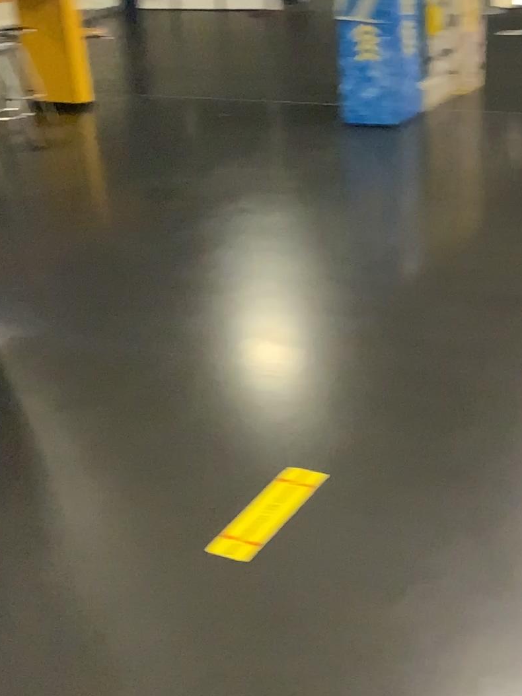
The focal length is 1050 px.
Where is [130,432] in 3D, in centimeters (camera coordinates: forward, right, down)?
(296, -36, 23)

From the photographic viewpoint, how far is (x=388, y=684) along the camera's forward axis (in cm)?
198

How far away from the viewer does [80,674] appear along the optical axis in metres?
2.08

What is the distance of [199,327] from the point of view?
3594 millimetres

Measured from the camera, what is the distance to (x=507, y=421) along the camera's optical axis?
2.84 meters

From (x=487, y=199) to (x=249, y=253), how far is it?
45.8 inches

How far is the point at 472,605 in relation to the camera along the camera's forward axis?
2.17 metres

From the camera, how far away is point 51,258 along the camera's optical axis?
171 inches

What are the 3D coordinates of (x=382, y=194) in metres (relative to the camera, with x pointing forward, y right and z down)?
(4.80, 0.56, -0.71)

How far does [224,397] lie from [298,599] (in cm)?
98

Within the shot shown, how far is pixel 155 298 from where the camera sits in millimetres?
3876

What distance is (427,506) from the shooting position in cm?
251

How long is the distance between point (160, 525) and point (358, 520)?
470 mm

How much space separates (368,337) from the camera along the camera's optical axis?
3.41 meters

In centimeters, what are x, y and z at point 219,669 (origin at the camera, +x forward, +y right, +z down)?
(206, -8, 62)
